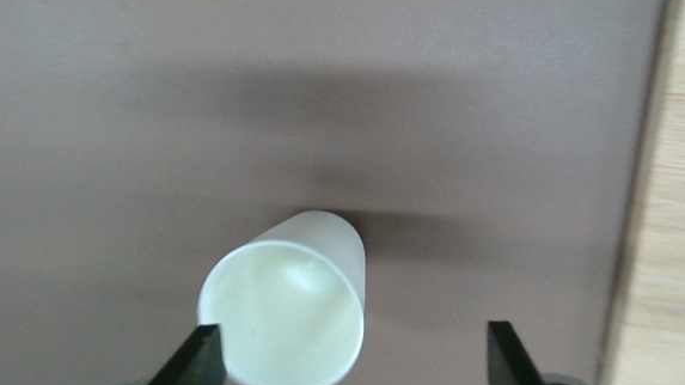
Should you shift left or right to be lined up with the cup at pixel (x=287, y=322)? Answer in a sentence. -> I'd say left.
What's the camera depth reading for the cup at pixel (x=287, y=322) in cm? Tell me briefly. -> Approximately 25.9 cm.
